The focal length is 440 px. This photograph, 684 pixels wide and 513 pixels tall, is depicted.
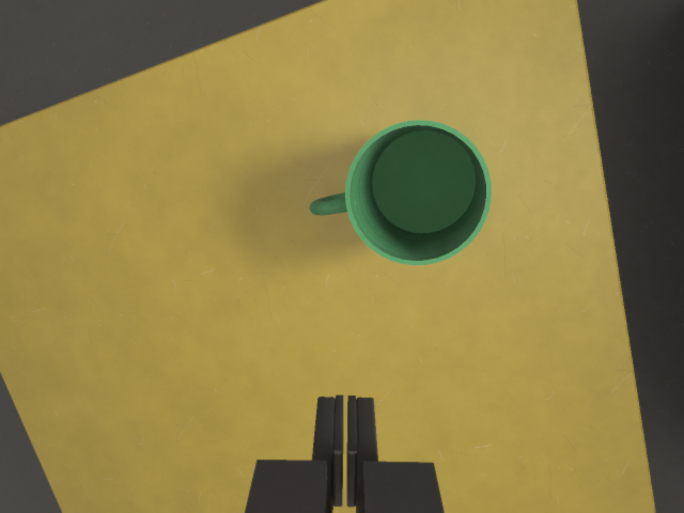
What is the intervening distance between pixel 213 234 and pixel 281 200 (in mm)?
78

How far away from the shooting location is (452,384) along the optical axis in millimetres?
401

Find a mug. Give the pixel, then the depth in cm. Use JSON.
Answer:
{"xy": [415, 192], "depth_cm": 36.3}

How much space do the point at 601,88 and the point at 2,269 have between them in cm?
99.6

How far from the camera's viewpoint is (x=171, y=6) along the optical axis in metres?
0.981

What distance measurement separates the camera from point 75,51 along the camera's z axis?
1057 millimetres

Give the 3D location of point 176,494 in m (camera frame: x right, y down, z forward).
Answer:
(-0.191, 0.274, 0.508)

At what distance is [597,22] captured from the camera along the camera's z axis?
0.816 m

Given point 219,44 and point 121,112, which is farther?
point 121,112

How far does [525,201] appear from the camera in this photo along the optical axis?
350mm

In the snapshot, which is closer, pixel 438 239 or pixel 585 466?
pixel 438 239

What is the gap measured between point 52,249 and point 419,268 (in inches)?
14.98

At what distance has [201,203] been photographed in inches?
16.25

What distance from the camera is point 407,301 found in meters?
0.392

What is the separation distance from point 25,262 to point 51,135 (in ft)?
0.476

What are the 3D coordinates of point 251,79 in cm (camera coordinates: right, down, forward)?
(-7.7, -15.1, 37.5)

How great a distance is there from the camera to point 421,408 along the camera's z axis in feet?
1.357

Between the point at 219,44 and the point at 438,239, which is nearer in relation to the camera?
the point at 438,239
